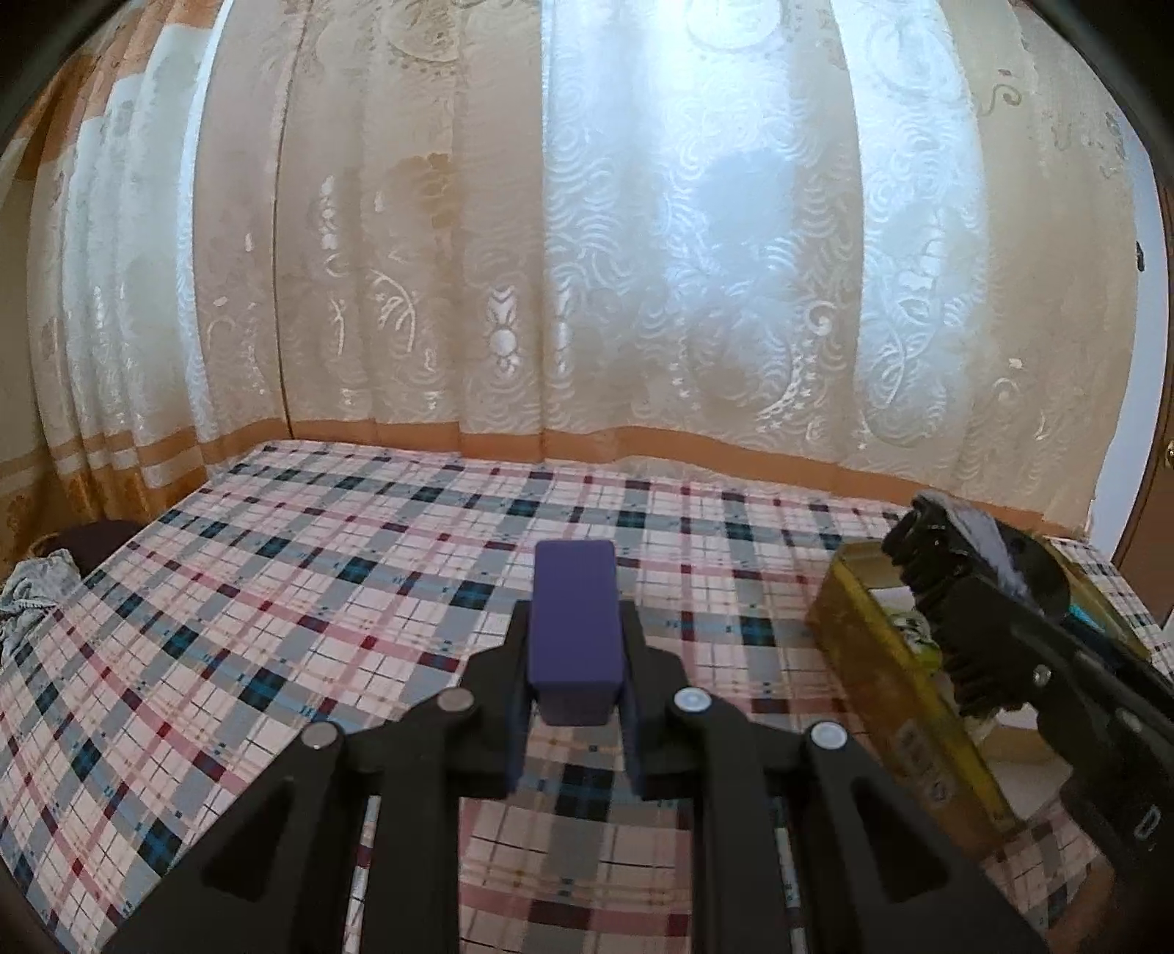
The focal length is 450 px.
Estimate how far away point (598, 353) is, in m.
0.368
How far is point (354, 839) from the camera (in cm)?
5.4
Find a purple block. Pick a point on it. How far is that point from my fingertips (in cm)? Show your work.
Where the fingertips would meet: pixel (573, 619), depth ~ 13.1 cm
Purple block: pixel (577, 641), depth ~ 9.2 cm
Forward = object depth - fingertip depth = 9.2 - 13.1 = -3.9 cm
Right of the fingertips ~ 0.1 cm
Down from the fingertips ~ -0.5 cm
Straight-line distance = sqrt(forward**2 + right**2 + down**2) = sqrt((-3.9)**2 + 0.1**2 + (-0.5)**2) = 3.9 cm
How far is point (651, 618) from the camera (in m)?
0.248
